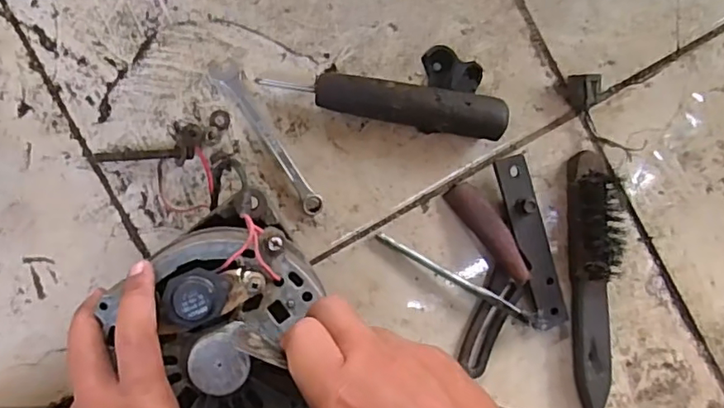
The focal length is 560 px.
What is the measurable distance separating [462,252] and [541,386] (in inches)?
5.65

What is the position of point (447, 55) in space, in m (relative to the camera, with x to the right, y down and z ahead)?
(0.077, -0.133, 0.500)

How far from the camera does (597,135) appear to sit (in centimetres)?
52.6

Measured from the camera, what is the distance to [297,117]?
0.49 meters

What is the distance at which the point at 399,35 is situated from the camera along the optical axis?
50.0 centimetres

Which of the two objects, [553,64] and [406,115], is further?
[553,64]

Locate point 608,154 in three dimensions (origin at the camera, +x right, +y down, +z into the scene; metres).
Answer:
(0.237, -0.048, 0.541)

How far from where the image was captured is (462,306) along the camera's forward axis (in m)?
0.51

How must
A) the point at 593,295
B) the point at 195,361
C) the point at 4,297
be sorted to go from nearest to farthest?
the point at 195,361 < the point at 4,297 < the point at 593,295

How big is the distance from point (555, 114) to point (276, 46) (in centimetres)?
26.7

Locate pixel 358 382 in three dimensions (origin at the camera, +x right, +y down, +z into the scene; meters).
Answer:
(-0.002, 0.083, 0.263)

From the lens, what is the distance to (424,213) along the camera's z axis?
0.51 m

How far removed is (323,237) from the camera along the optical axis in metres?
0.49

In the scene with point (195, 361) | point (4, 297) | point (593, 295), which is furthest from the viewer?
point (593, 295)

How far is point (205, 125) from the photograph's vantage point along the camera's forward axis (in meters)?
0.47

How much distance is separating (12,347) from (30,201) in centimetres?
11.8

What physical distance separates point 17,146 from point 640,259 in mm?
561

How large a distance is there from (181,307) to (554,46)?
1.337ft

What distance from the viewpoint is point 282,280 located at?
0.33 m

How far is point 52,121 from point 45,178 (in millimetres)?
48

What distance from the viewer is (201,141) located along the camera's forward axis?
1.519 feet

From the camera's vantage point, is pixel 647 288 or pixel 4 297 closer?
pixel 4 297
